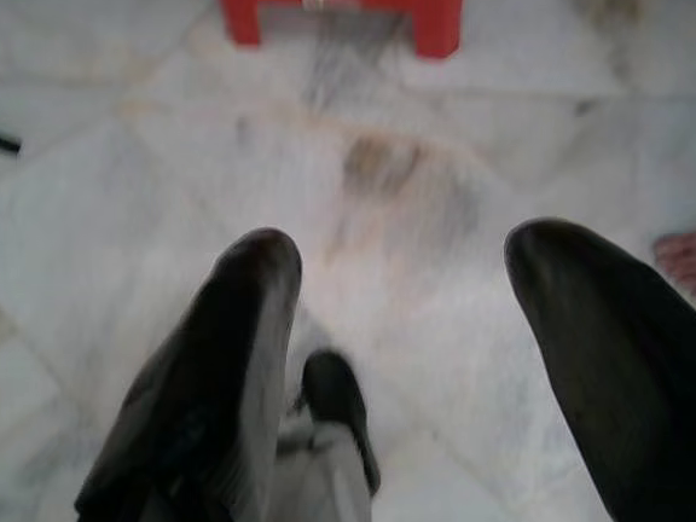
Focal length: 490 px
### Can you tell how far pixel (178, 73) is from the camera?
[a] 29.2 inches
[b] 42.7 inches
[a]

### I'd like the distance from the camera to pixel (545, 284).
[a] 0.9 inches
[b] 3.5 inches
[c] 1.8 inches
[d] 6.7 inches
[b]

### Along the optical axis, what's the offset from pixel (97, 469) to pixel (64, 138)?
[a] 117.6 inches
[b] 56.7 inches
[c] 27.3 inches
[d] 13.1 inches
[c]

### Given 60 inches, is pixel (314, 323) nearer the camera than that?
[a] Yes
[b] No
[a]

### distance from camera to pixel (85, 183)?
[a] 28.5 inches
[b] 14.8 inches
[a]

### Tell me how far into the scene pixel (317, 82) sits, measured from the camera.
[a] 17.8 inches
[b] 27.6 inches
[b]

